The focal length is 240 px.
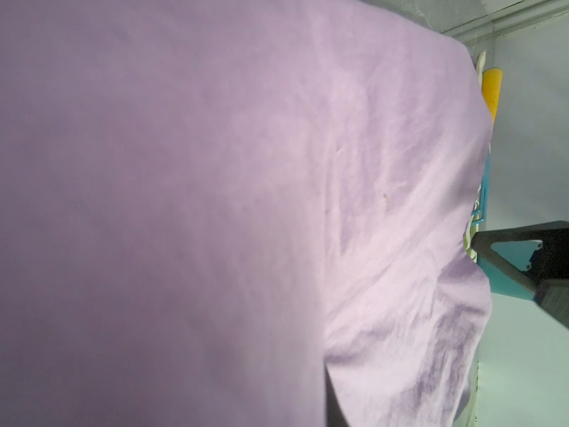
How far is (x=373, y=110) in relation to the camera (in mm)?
105

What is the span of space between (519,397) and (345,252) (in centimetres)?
80.6

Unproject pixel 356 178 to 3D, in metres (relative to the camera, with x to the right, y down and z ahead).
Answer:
(0.030, -0.014, 0.101)

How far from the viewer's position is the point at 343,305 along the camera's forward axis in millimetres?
109

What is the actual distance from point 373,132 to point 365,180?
0.02m

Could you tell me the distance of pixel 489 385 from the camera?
1.980 ft

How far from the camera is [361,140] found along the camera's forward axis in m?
0.10

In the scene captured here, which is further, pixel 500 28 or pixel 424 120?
pixel 500 28

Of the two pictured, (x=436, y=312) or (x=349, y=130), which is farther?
(x=436, y=312)

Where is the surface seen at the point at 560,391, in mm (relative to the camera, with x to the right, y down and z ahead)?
(592, 356, 513)

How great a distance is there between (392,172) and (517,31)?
0.56 m

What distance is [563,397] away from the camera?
51.3 centimetres

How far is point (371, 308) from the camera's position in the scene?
0.406 ft

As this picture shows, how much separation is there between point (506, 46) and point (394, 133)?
551 millimetres

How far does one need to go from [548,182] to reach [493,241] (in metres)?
0.45

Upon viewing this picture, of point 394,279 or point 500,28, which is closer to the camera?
point 394,279

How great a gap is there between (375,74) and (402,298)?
0.382 ft

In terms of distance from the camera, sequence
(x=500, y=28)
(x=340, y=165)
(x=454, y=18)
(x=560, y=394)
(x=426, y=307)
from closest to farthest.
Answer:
(x=340, y=165) < (x=426, y=307) < (x=454, y=18) < (x=500, y=28) < (x=560, y=394)

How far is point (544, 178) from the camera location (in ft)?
1.48

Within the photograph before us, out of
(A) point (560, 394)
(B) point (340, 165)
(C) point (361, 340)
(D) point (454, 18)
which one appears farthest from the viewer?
(A) point (560, 394)

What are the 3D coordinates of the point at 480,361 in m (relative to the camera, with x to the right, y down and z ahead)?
(0.492, 0.347, 0.602)

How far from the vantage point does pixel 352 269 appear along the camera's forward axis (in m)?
0.11

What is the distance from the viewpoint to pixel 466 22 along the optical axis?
28.6cm
